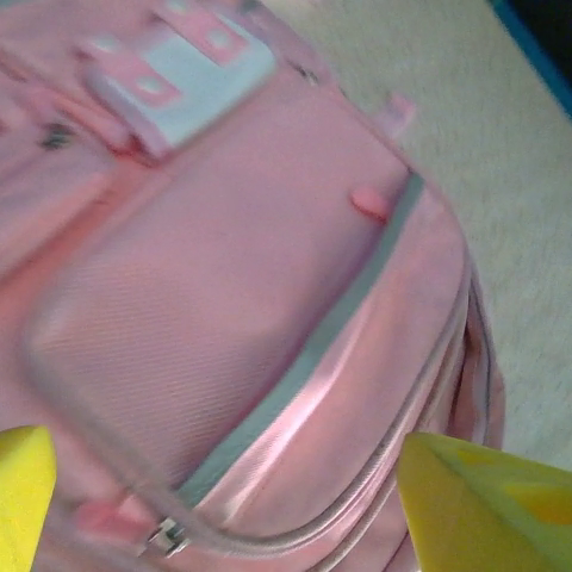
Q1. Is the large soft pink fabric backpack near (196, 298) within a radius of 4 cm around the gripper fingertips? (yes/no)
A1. No

